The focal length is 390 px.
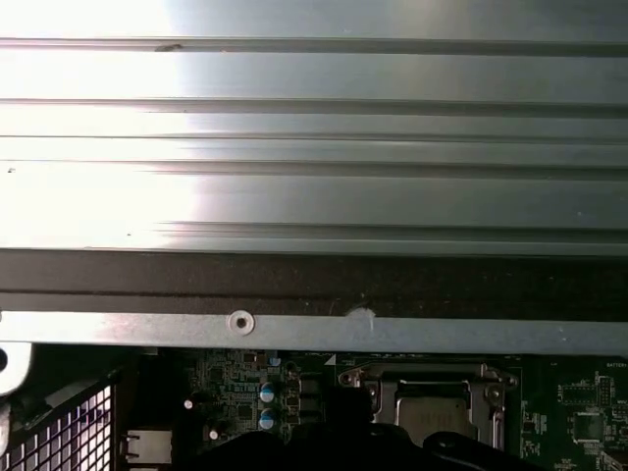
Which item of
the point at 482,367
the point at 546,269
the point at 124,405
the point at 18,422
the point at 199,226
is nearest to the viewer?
the point at 546,269

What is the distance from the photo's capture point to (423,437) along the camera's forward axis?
21.2cm

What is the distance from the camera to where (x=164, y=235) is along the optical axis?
243mm

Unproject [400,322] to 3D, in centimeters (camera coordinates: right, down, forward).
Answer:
(1.7, 1.6, 7.5)

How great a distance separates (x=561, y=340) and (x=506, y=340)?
11 mm

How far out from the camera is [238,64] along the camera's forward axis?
23.7cm

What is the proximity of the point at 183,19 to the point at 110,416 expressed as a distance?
229 millimetres

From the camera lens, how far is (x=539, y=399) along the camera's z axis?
0.724 ft

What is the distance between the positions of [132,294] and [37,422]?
79 millimetres

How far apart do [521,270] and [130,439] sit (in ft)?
0.654

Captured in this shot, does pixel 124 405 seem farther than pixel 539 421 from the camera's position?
No

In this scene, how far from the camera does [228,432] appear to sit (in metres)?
0.221

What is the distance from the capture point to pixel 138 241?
0.796 feet

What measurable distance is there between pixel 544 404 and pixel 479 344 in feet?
0.631

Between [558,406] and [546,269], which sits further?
[558,406]

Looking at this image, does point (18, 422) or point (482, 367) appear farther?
point (482, 367)

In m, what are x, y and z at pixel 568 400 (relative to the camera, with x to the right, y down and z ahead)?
(0.146, 0.092, 0.220)

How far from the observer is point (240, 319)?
2.98 inches

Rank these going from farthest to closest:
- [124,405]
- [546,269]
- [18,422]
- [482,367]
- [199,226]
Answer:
[199,226], [482,367], [124,405], [18,422], [546,269]

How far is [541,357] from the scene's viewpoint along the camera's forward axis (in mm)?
221

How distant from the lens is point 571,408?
22.0 centimetres

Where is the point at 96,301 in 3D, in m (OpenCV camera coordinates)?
(-0.043, 0.012, 0.076)

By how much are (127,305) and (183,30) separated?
0.220 meters
